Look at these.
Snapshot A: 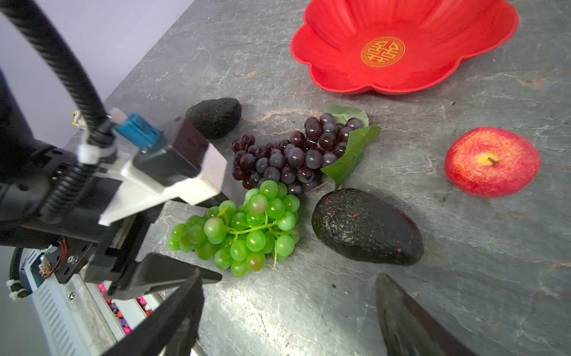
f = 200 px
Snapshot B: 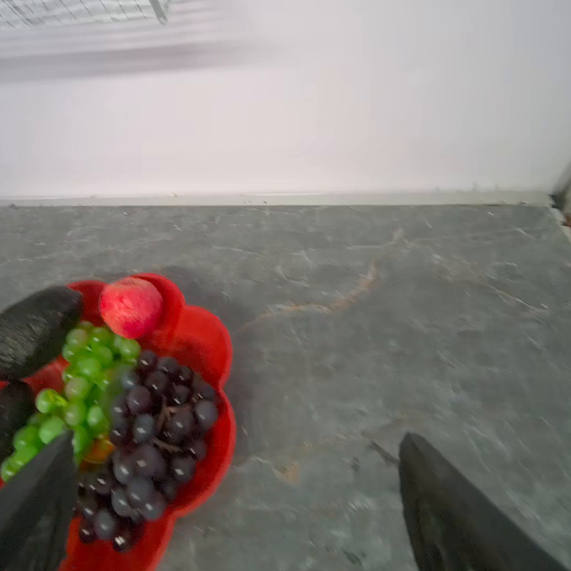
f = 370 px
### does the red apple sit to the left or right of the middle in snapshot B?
left

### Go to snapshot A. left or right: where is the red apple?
right

